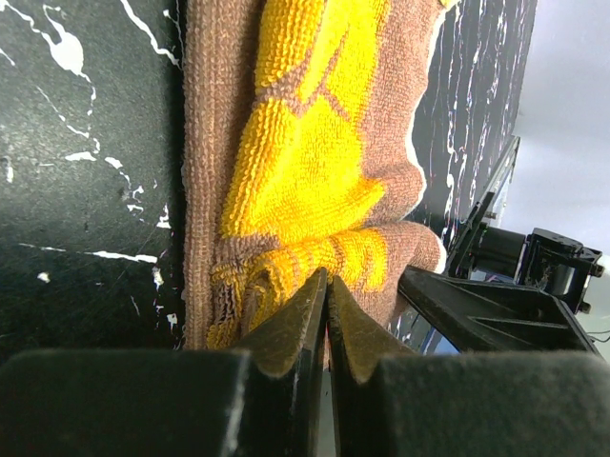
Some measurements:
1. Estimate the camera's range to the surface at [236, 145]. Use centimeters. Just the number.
11.4
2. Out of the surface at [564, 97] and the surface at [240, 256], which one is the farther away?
surface at [564, 97]
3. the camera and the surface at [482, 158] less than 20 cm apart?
no
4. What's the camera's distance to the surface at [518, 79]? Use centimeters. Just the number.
57.8
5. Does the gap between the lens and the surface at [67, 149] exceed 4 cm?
yes
